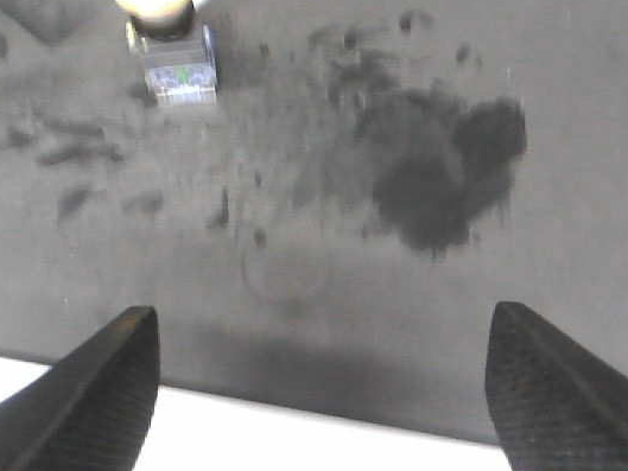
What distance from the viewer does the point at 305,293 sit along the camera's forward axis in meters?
0.281

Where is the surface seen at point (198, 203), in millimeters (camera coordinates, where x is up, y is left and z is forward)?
(16, 59, 301)

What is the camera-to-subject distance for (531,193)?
303 millimetres

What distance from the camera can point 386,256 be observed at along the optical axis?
289 millimetres

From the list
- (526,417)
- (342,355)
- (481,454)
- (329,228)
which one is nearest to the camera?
(526,417)

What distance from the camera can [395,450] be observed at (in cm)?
23.2

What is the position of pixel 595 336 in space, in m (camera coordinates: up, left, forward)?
(-0.046, -0.129, 0.272)

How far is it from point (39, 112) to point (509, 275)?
263 mm

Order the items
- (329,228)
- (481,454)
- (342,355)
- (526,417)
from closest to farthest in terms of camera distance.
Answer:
(526,417) → (481,454) → (342,355) → (329,228)

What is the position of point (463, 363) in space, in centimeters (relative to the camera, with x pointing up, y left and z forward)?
(-5.7, -6.7, 26.8)

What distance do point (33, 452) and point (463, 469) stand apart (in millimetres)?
192

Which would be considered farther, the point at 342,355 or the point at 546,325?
the point at 342,355

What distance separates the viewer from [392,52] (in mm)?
342

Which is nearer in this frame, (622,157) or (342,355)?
(342,355)

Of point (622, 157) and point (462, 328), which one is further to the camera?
point (622, 157)

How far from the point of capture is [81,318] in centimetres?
27.7

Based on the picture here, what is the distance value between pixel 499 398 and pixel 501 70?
265 millimetres

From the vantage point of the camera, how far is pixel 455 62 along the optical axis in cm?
33.9

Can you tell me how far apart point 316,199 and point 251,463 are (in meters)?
0.129

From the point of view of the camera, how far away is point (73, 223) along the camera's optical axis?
0.974 ft

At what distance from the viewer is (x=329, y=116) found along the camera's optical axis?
1.060ft

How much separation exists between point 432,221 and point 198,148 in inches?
5.09

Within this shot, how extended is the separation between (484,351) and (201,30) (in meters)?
0.210
